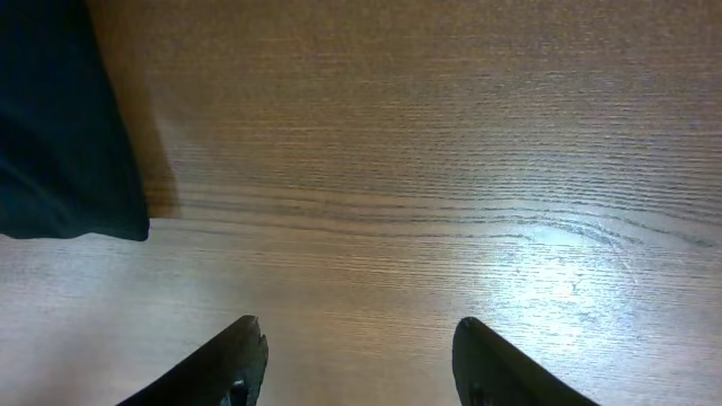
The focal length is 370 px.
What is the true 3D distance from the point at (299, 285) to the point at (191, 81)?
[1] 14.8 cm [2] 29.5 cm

1

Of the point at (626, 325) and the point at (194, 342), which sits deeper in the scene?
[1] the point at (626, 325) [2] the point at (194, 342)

2

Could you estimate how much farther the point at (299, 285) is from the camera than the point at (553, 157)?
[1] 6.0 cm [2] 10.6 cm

1

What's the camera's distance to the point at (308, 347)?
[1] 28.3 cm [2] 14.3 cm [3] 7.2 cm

1

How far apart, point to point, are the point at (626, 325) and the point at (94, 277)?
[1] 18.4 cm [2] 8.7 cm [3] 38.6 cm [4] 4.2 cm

3

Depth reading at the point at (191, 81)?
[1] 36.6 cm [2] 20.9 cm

2

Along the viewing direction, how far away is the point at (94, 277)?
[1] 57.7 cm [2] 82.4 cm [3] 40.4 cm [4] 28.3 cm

4

